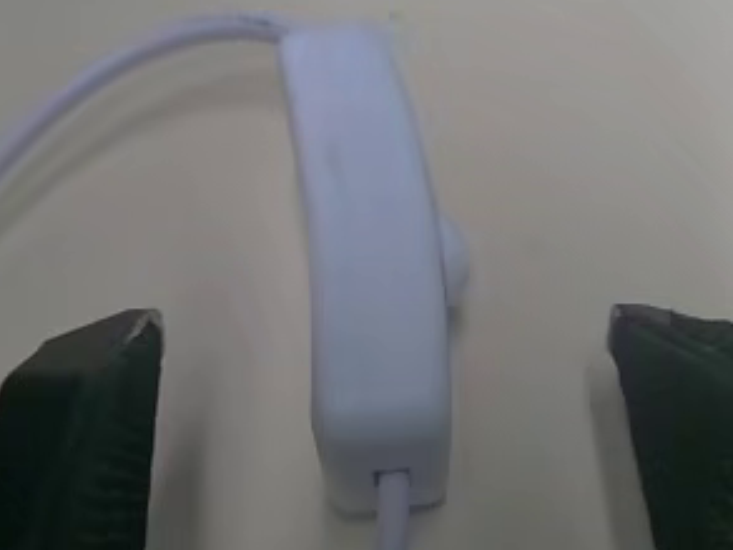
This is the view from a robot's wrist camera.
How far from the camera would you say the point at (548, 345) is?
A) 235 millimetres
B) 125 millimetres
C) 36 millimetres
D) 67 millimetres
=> B
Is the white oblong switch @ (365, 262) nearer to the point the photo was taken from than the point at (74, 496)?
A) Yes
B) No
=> B
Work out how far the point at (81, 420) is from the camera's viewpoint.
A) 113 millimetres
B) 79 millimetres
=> B
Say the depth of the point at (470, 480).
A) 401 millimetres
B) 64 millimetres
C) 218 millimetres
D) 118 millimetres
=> D
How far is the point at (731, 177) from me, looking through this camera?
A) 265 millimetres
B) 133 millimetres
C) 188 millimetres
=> B
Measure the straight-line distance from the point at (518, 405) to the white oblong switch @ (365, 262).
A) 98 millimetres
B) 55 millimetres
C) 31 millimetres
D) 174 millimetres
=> C
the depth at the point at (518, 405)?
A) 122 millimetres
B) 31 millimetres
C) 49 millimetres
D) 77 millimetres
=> A
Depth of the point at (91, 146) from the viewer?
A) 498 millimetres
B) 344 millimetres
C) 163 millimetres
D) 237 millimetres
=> C
